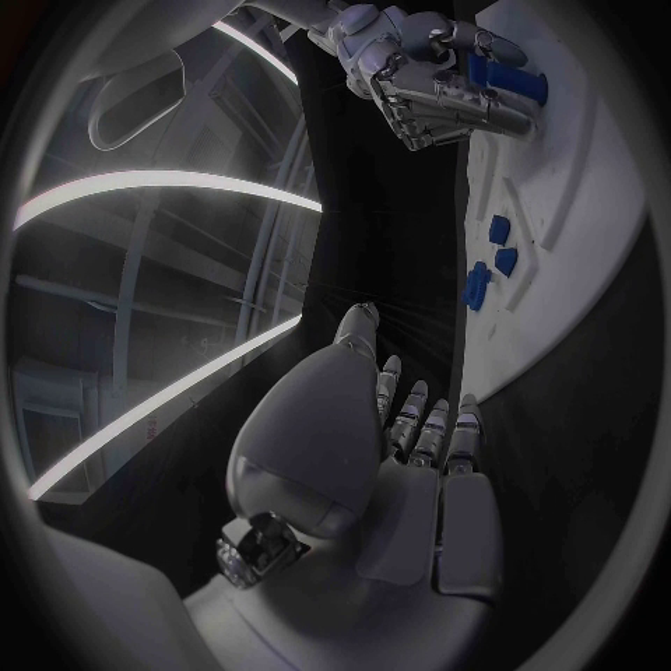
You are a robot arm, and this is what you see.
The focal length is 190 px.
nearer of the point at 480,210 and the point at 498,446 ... the point at 498,446
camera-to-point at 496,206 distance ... 153 millimeters
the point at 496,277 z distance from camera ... 150 millimeters
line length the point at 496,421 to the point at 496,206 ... 185 millimeters
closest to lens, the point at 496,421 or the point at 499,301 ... the point at 496,421
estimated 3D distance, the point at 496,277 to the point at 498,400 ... 97 millimeters
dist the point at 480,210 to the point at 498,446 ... 236 millimeters
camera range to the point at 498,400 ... 131 millimeters
